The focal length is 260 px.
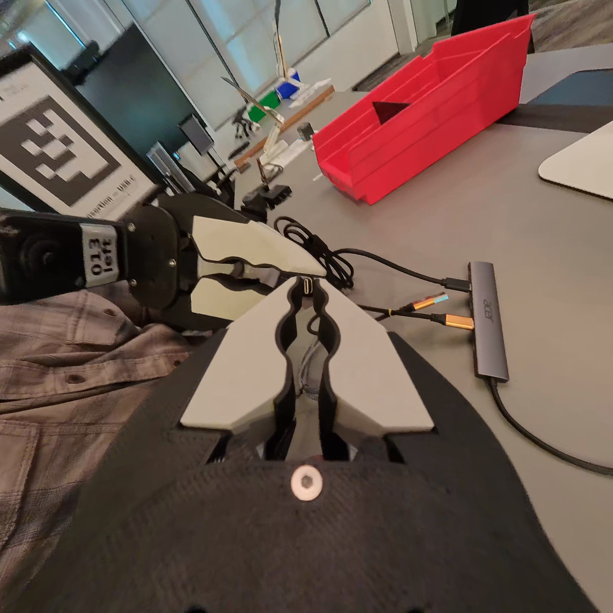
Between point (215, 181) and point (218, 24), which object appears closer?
point (215, 181)

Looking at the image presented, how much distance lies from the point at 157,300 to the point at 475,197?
38.0 centimetres

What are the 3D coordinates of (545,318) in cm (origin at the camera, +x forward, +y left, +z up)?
(20.7, -19.2, -1.0)

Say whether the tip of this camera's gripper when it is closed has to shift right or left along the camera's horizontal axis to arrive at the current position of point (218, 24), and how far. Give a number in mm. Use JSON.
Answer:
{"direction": "left", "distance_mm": 1243}

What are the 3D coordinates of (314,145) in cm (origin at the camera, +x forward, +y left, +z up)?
(53.7, -1.8, 33.7)

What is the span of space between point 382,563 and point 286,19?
18.274 feet

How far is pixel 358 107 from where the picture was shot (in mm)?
513

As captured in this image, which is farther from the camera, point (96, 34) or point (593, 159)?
point (96, 34)

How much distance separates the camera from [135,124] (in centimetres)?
289.2

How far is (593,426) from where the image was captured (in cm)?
15.7

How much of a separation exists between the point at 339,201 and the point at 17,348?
497mm

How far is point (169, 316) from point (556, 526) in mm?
270

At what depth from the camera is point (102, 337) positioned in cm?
26.3

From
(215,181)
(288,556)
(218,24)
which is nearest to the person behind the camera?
(288,556)

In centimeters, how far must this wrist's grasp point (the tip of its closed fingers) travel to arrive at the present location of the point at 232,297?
5.2

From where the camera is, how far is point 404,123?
36.7cm

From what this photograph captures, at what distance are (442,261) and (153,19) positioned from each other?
213.49 inches

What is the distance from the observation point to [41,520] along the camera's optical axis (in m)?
0.164

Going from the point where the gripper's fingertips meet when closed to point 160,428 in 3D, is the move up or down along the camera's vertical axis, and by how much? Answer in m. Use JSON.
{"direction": "down", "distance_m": 0.045}

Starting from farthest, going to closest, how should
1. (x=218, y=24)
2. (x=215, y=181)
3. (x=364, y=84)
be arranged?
(x=364, y=84) > (x=218, y=24) > (x=215, y=181)

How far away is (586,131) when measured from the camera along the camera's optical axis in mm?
303

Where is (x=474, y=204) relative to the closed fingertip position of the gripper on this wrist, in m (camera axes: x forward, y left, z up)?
(0.171, -0.212, 0.114)

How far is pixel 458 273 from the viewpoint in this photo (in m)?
0.273

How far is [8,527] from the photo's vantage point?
15.2cm

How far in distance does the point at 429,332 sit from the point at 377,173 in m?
0.285

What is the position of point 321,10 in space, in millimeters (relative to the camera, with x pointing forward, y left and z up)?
(3723, -210, 4286)

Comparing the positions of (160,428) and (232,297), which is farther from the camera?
(232,297)
